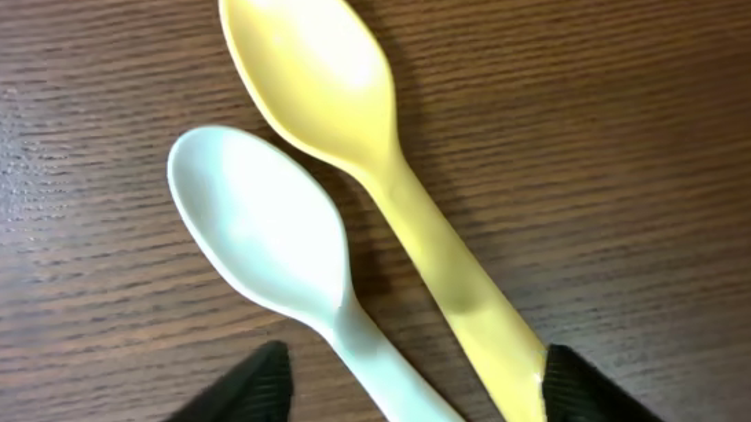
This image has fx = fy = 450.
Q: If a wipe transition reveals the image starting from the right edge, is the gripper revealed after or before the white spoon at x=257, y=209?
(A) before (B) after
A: (A)
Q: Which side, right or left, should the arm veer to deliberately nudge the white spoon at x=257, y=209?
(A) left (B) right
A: (A)
